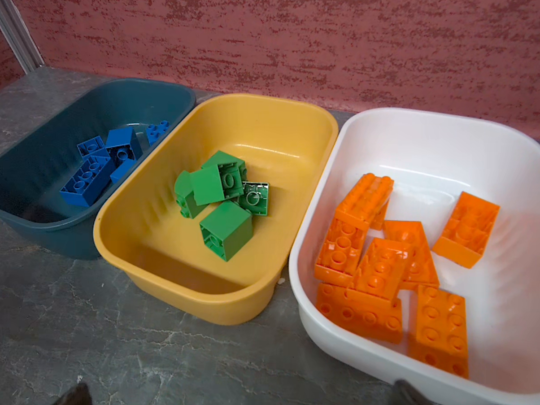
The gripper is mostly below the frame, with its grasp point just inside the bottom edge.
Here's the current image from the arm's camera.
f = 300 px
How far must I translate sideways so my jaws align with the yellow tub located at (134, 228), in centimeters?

Left 9.5 cm

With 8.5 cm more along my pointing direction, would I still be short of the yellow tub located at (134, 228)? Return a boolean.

True

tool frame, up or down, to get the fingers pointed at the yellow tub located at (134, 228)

Down

